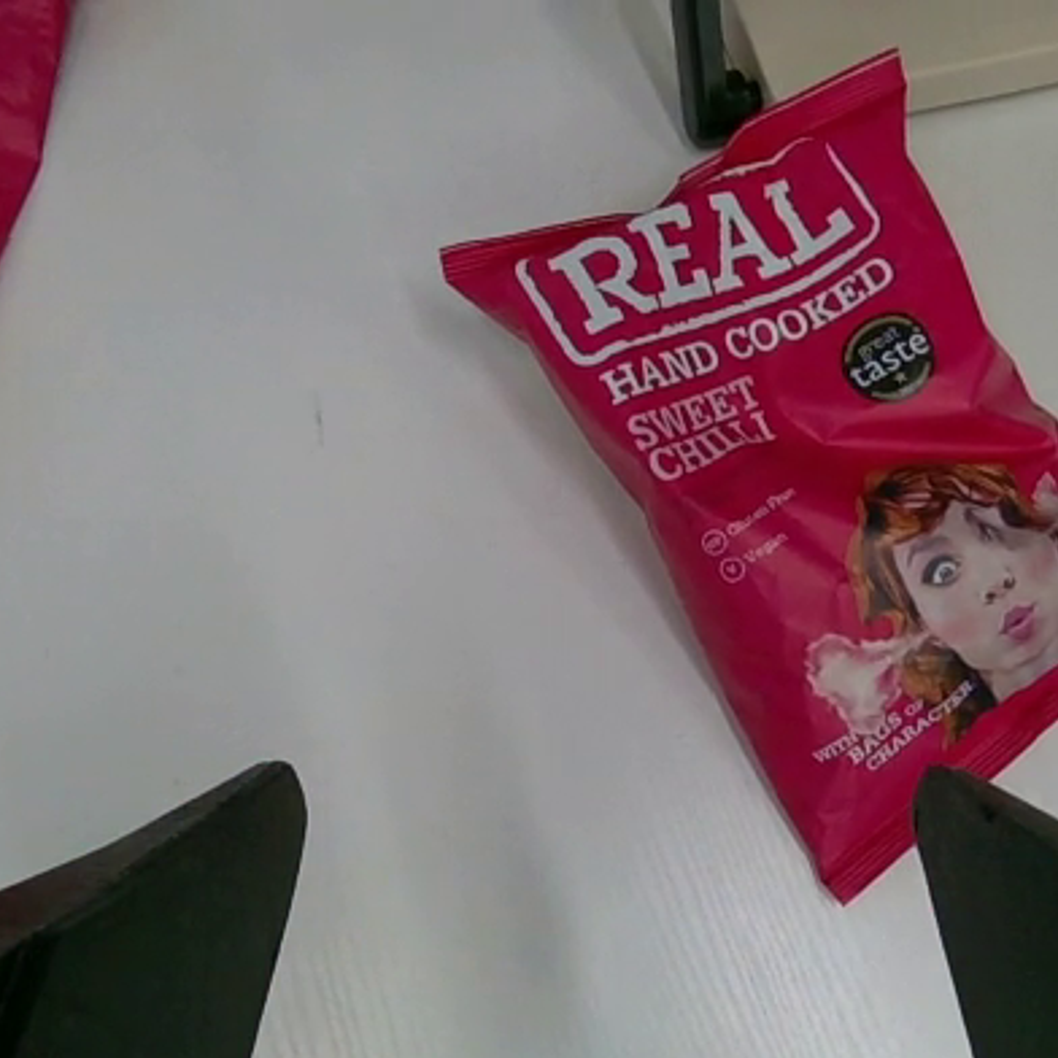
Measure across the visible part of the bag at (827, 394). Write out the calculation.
True size ≈ 23.5 cm
Opposite edges: (690, 174), (1038, 732)
Size in pixels = sqrt((1038 - 690)^2 + (732 - 174)^2) = 658 px
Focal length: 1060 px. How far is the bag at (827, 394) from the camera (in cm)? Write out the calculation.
Distance = focal length * true size / size in pixels = 1060 * 23.5 / 658 = 37.9 cm
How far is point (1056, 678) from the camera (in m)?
0.375
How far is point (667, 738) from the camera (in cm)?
38.2
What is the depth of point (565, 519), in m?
0.398
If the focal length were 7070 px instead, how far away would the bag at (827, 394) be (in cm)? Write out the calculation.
Distance = focal length * true size / size in pixels = 7070 * 23.5 / 658 = 252.5 cm
